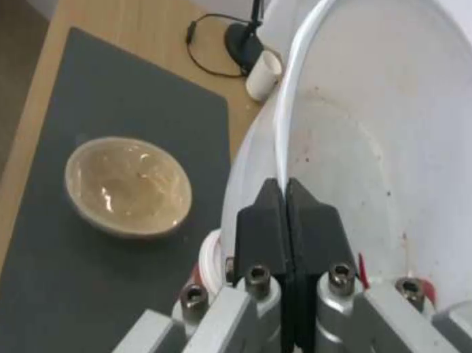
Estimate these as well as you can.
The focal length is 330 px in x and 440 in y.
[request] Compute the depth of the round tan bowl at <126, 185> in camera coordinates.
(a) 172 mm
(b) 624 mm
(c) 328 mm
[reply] b
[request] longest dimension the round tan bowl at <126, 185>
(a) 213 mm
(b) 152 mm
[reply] a
